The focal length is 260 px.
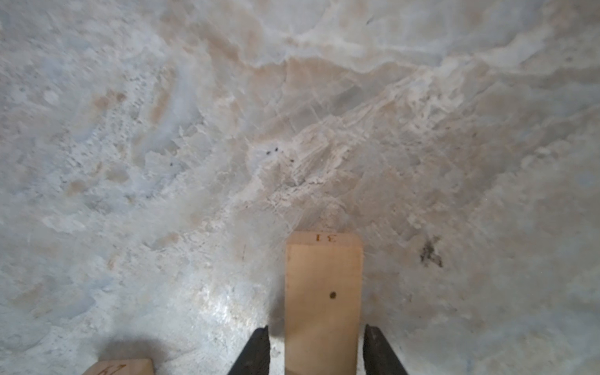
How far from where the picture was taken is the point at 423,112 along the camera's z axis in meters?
0.09

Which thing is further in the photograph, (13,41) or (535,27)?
(13,41)

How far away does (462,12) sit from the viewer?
0.273ft

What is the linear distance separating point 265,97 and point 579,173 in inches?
4.34

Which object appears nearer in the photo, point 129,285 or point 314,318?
point 314,318

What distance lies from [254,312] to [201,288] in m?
0.02

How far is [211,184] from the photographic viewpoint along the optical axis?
0.329ft

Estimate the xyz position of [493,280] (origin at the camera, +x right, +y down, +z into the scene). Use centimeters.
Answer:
(7.1, 3.2, 9.1)

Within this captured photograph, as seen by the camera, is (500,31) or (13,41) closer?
(500,31)

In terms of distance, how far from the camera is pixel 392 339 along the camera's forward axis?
0.324ft

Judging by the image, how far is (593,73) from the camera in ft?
0.26

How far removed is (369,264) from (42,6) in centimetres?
14.5

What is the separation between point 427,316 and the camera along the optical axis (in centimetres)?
9.6

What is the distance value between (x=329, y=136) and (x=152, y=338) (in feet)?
0.34

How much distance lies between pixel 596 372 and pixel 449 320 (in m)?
0.06

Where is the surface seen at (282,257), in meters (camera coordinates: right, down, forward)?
(-0.006, 0.025, 0.100)

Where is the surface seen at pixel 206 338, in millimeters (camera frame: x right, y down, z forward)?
(-37, 57, 108)

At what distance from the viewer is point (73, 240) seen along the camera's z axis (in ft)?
0.36

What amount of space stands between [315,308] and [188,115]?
0.08 meters

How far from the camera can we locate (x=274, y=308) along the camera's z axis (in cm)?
10.3

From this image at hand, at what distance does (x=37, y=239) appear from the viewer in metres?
0.11
